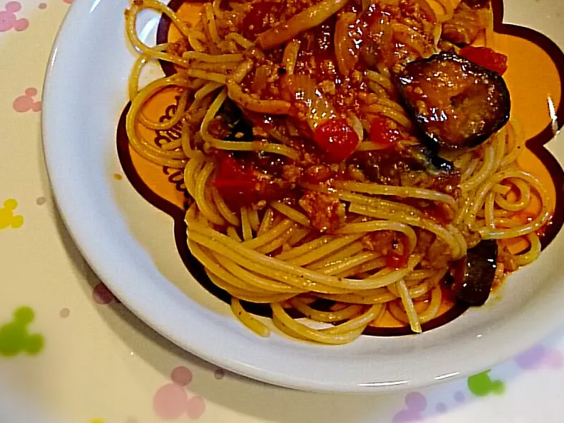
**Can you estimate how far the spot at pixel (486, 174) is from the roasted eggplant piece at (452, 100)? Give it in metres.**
about 0.036 metres

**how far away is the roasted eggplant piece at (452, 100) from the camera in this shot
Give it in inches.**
about 16.1 inches

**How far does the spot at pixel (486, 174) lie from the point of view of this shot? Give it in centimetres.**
about 42.7 centimetres

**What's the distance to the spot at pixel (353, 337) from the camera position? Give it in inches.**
about 15.5 inches

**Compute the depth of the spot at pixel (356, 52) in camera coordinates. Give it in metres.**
about 0.434 metres

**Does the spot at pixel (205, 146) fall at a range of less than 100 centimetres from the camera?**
yes

